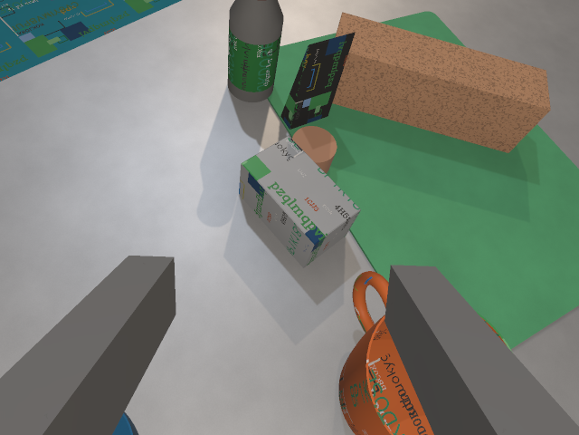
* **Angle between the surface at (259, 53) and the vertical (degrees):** 0
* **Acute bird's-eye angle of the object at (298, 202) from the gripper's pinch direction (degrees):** 48
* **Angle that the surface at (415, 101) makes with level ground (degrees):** 90
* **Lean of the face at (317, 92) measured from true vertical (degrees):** 0
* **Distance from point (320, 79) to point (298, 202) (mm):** 129
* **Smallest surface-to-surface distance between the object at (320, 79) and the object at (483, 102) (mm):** 5
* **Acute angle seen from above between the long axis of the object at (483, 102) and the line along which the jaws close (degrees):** 12
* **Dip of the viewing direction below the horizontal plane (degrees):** 60
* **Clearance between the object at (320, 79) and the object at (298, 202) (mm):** 47
